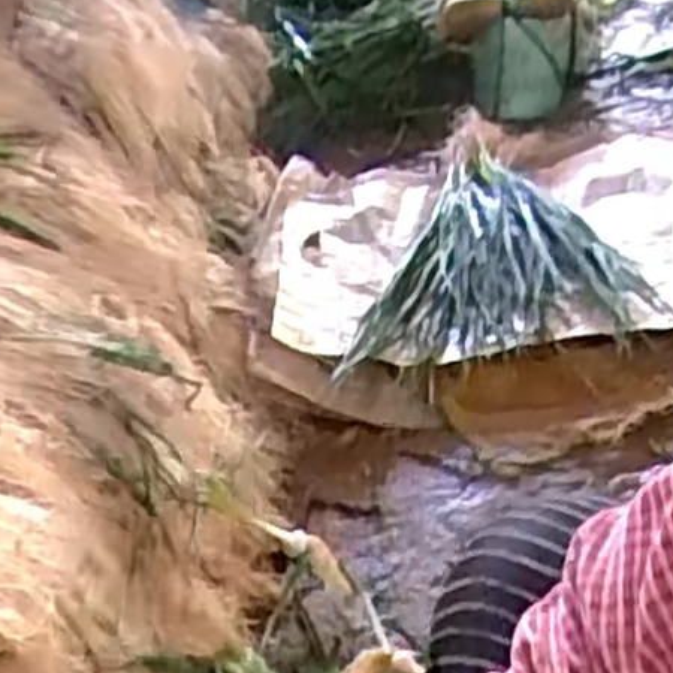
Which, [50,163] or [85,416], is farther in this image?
[50,163]

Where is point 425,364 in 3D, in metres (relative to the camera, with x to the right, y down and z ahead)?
(0.106, 0.033, 1.393)

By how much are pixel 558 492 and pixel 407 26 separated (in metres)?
1.05

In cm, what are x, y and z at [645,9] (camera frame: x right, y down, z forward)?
(58.9, -62.3, 215.0)

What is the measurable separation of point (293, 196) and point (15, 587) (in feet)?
3.21

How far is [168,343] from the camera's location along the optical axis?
1069 mm

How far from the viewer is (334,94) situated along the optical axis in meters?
2.04

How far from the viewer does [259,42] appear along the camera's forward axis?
1892 mm

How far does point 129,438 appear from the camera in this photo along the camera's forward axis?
97.3 cm

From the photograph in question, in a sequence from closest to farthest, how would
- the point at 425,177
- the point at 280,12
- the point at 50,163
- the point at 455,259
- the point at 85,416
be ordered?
1. the point at 85,416
2. the point at 50,163
3. the point at 455,259
4. the point at 425,177
5. the point at 280,12

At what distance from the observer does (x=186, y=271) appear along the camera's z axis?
129.5cm

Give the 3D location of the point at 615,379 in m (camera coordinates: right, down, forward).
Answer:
(0.327, 0.051, 1.357)

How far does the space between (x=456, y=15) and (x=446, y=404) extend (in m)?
0.74

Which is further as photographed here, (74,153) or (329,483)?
(329,483)

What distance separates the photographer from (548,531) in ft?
1.79

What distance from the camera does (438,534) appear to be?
122.9 cm

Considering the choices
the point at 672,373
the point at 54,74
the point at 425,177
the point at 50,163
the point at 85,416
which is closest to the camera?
the point at 85,416

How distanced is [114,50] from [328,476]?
1.681ft

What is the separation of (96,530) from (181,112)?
686 millimetres

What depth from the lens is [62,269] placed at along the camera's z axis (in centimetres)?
102.6

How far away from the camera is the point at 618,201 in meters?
1.55

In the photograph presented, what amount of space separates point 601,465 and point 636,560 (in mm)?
930

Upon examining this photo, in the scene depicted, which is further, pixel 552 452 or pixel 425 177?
pixel 425 177
